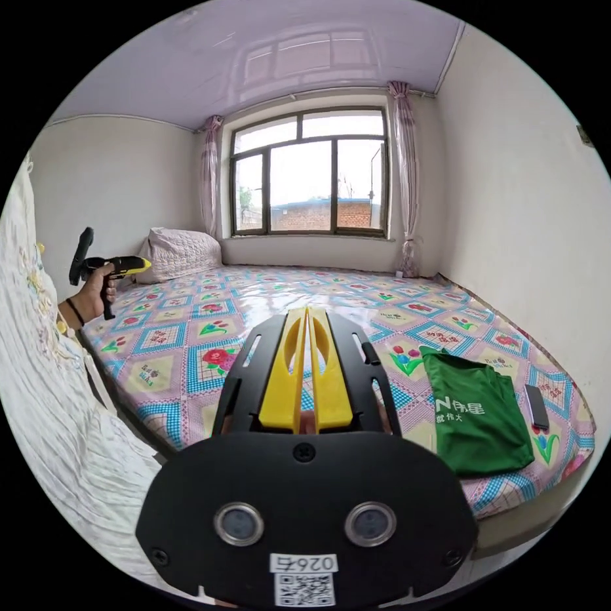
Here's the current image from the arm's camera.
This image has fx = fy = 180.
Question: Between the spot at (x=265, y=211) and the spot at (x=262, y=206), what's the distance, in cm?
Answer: 9.2 centimetres

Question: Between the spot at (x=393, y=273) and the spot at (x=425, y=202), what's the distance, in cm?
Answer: 98.1 centimetres

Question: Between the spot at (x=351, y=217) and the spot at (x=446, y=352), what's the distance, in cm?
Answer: 208.8 centimetres

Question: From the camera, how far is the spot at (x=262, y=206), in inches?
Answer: 95.2 inches

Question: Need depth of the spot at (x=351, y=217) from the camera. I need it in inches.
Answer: 87.5 inches

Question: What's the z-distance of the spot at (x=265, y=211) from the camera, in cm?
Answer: 243.5 centimetres

